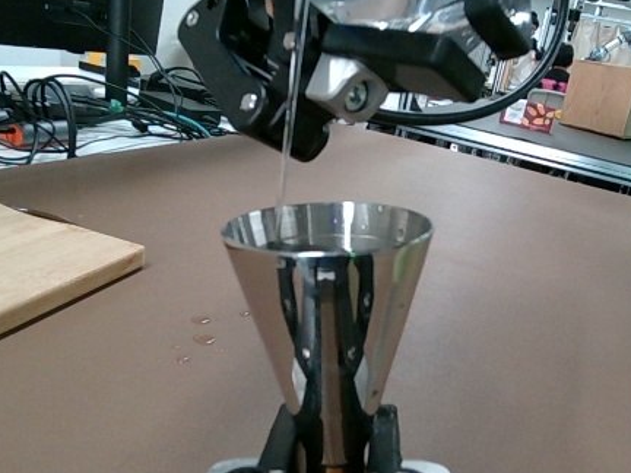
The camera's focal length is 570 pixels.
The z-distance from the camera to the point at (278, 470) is 5.1 inches.
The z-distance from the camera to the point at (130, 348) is 15.6 inches.
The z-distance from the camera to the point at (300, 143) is 9.0 inches.
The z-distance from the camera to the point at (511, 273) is 25.2 inches.
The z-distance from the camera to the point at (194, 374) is 14.8 inches.
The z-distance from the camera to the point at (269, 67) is 8.9 inches.
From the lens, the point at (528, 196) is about 41.6 inches away.
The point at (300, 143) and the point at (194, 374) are 8.2 inches apart.
